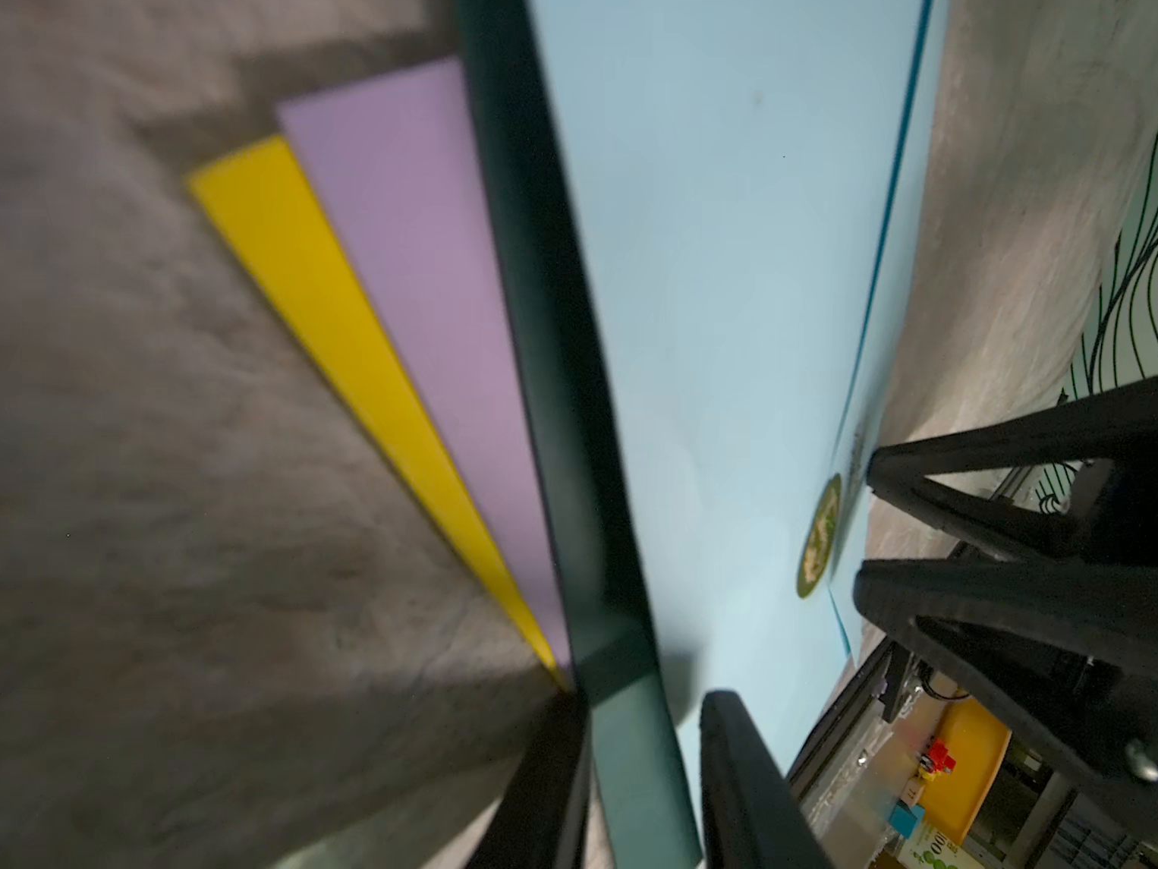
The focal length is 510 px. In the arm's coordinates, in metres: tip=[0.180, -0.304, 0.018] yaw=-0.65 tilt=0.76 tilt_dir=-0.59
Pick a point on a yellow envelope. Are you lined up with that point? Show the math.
Yellow envelope: pixel (321, 313)
Spot straight below the gripper: (616, 683)
Error right in the picture ≈ -0.034 m
Error up in the picture ≈ 0.073 m
Picture right, in the arm's axes = (cos(yaw), sin(yaw)) = (cos(-0.65), sin(-0.65)) = (0.796, -0.605)
Picture up, in the arm's axes = (-sin(yaw), cos(yaw)) = (0.605, 0.796)
Move = error right × picture right + error up × picture up = -0.034 × (0.796, -0.605) + 0.073 × (0.605, 0.796) = (0.017, 0.079) m
Target = tip + move = (0.180, -0.304) + (0.017, 0.079) = (0.197, -0.225) m
Length of the move = √(0.017² + 0.079²) = 0.081 m
Lined up (within 0.02 m)? 0.081 ≥ 0.02, so no
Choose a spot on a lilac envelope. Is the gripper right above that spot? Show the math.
Lilac envelope: pixel (412, 275)
Spot straight below the gripper: (616, 683)
Error right in the picture ≈ -0.025 m
Error up in the picture ≈ 0.076 m
Picture right, in the arm's axes = (cos(yaw), sin(yaw)) = (cos(-0.65), sin(-0.65)) = (0.796, -0.605)
Picture up, in the arm's axes = (-sin(yaw), cos(yaw)) = (0.605, 0.796)
Move = error right × picture right + error up × picture up = -0.025 × (0.796, -0.605) + 0.076 × (0.605, 0.796) = (0.026, 0.076) m
Target = tip + move = (0.180, -0.304) + (0.026, 0.076) = (0.206, -0.228) m
Length of the move = √(0.026² + 0.076²) = 0.080 m
Lined up (within 0.02 m)? 0.080 ≥ 0.02, so no
